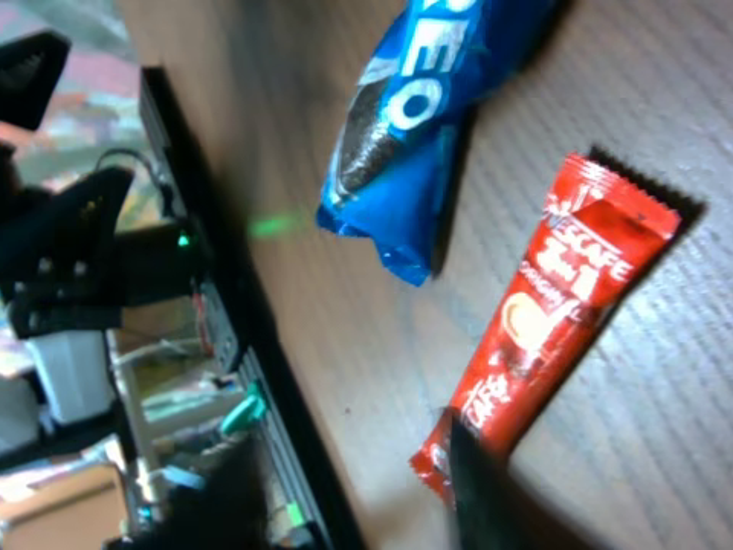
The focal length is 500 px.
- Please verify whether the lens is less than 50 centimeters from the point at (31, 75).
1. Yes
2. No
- 1
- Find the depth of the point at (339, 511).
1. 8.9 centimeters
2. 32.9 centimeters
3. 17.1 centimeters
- 2
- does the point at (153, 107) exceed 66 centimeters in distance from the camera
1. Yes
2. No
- 2
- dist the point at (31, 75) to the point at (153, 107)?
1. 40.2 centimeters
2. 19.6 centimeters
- 2
